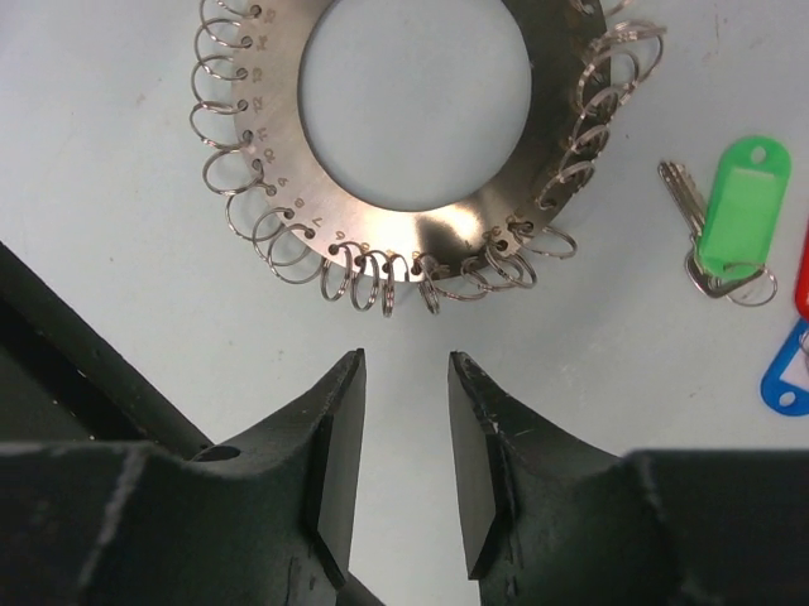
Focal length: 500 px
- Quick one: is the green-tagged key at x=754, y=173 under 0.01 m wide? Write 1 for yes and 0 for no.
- 0
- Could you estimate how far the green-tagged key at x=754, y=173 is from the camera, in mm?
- Around 164 mm.
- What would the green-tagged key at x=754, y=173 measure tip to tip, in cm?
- Estimated 4.8 cm.
